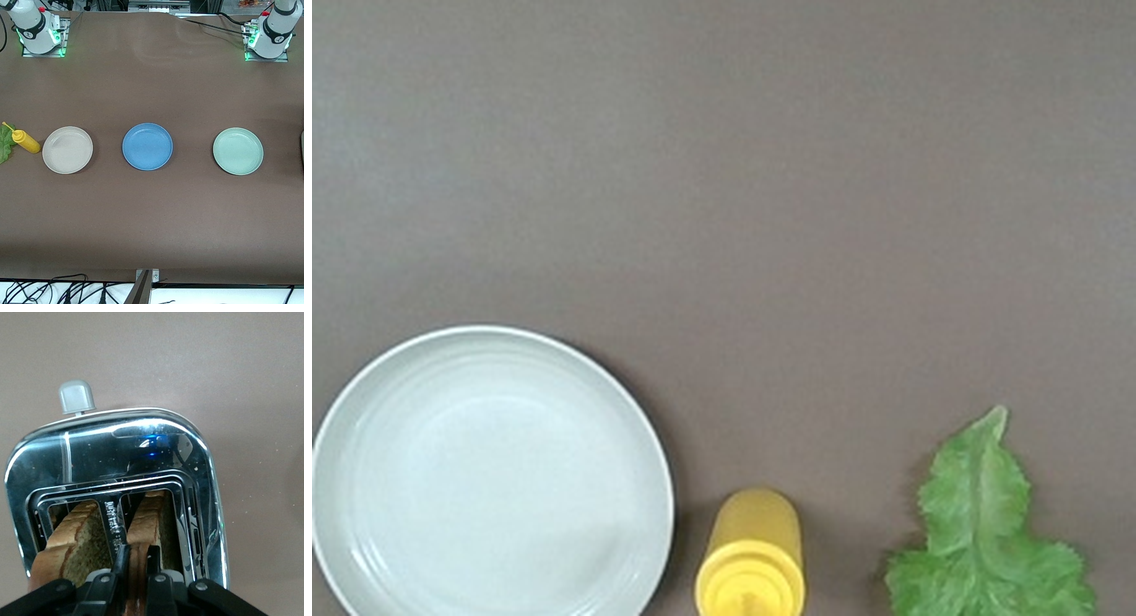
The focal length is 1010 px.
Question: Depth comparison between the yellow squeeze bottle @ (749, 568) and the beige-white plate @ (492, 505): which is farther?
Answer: The beige-white plate.

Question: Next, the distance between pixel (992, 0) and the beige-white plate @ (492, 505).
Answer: Around 0.389 meters.

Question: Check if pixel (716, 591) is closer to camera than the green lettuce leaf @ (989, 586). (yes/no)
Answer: Yes.

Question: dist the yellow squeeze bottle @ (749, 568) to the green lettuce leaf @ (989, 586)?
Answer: Around 0.193 meters.

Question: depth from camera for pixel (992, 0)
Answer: Around 0.554 meters.

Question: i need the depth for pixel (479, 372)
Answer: Around 0.561 meters.

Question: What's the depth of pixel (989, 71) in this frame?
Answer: Around 0.555 meters.

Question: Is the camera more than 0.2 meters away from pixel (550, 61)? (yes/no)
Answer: Yes.

